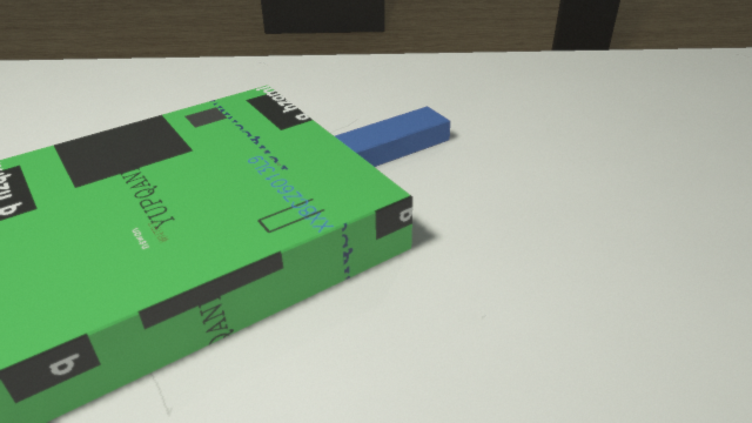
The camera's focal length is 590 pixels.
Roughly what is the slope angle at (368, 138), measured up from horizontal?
roughly 0 deg
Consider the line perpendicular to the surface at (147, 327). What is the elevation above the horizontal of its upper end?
roughly 0 deg
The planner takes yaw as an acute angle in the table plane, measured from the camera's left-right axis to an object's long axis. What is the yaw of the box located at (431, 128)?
roughly 33 deg
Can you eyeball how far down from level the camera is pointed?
roughly 37 deg
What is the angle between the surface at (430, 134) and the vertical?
roughly 1 deg
